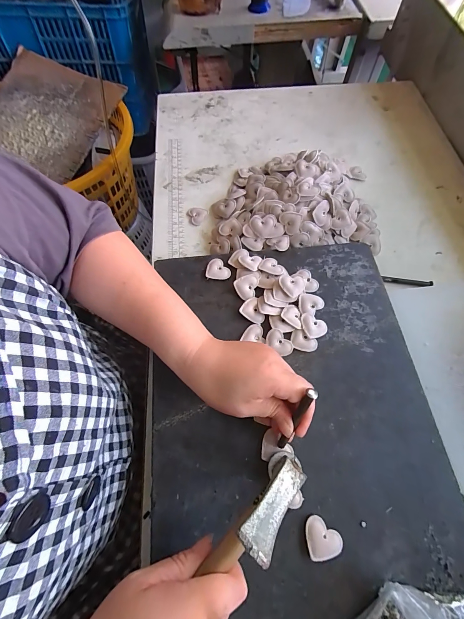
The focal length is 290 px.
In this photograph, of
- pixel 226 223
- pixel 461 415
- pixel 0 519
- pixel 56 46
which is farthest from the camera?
pixel 56 46

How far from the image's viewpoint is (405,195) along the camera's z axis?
463 mm

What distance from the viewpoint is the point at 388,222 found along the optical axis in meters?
0.447

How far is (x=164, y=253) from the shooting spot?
437 millimetres

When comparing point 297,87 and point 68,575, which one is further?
point 297,87

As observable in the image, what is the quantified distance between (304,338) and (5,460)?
0.281 meters

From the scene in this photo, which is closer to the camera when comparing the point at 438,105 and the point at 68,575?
the point at 68,575

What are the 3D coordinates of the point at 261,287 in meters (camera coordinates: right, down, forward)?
(0.037, -0.029, 0.369)

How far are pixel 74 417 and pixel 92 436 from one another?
30 millimetres

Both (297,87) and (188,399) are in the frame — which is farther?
(297,87)

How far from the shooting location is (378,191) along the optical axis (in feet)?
1.544

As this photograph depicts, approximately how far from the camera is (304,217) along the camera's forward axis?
40.0 centimetres

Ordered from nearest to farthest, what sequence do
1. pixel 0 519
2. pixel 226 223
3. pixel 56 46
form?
pixel 0 519 → pixel 226 223 → pixel 56 46

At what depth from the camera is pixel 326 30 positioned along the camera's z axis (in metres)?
0.752

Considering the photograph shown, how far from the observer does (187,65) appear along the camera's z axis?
186.0cm

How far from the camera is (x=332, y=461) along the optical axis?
29.4 cm

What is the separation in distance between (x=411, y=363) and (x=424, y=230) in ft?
0.767

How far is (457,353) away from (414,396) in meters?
0.080

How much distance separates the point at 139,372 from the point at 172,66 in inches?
78.30

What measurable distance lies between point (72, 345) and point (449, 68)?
0.744m

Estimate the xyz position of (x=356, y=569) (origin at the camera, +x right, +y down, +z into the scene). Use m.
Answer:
(0.110, 0.228, 0.257)

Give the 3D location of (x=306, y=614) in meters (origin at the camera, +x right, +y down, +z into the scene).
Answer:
(0.062, 0.257, 0.247)

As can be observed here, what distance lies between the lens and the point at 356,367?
1.086 feet
